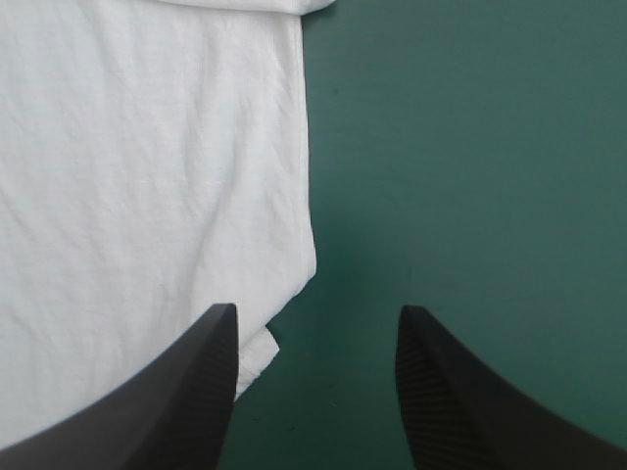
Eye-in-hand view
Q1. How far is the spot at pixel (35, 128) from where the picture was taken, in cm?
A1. 25.2 centimeters

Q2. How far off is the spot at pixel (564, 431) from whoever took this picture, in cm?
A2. 7.0 centimeters

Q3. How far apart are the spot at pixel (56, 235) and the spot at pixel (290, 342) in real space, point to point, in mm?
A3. 134 millimeters

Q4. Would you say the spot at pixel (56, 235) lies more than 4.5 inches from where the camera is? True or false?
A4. true

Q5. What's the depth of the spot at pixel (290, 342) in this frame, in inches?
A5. 10.1 inches

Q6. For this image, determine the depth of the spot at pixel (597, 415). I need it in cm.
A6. 25.5 centimeters

